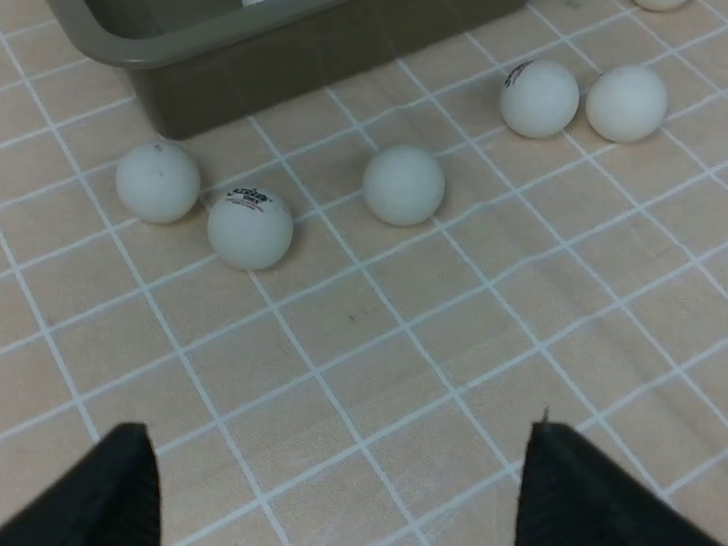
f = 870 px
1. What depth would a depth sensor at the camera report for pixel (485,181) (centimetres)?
46.1
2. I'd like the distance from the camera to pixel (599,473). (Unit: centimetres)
10.1
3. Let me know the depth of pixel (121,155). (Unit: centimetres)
45.6
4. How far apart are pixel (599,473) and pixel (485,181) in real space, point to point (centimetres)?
36.8
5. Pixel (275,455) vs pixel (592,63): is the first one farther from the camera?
no
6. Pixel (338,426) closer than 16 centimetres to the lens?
no
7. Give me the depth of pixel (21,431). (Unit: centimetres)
36.6
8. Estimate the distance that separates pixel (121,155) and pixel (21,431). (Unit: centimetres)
15.9
